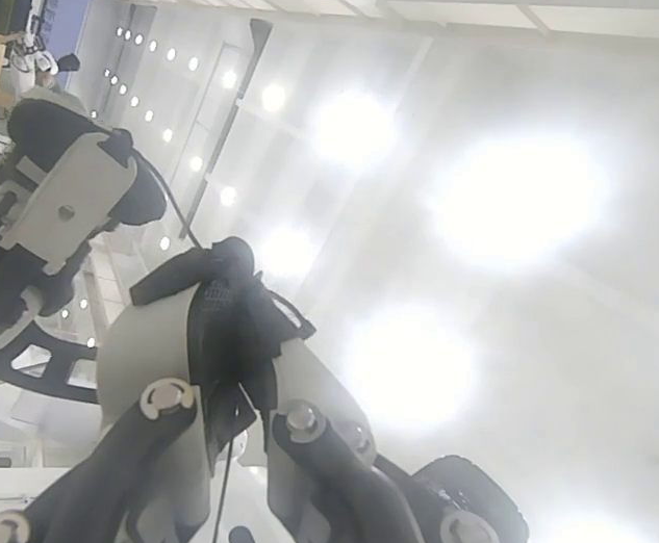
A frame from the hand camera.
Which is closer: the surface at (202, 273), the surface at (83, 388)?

surface at (202, 273)

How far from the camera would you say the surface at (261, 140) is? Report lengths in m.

6.01

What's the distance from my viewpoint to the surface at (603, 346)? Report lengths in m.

3.64

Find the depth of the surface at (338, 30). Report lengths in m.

5.83

